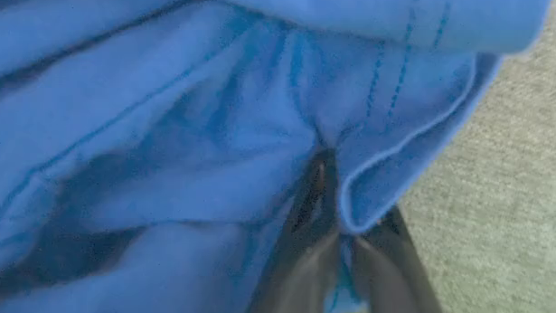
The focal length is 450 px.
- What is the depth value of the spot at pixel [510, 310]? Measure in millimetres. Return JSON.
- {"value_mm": 92}
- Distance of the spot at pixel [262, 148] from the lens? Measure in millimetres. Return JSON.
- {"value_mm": 95}
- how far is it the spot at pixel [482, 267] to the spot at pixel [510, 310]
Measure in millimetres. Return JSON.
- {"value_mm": 11}
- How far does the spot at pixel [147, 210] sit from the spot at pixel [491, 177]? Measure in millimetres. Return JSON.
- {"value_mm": 73}
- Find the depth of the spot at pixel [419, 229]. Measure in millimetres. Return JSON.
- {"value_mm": 96}
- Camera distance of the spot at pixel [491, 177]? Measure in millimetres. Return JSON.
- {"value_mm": 93}
